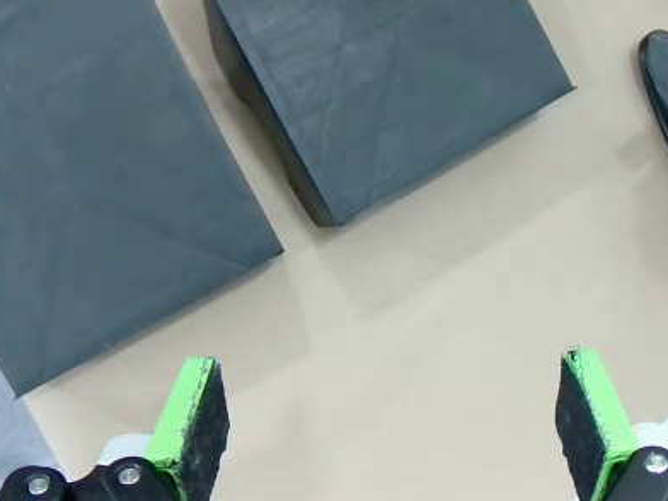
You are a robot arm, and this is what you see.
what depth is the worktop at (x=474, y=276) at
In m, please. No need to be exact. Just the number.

0.47

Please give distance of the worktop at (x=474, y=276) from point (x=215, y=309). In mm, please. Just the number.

199

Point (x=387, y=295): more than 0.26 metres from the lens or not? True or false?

true

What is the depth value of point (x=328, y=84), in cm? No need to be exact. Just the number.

40

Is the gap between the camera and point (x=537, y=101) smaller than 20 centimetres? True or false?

false

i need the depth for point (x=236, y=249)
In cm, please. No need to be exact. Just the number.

40

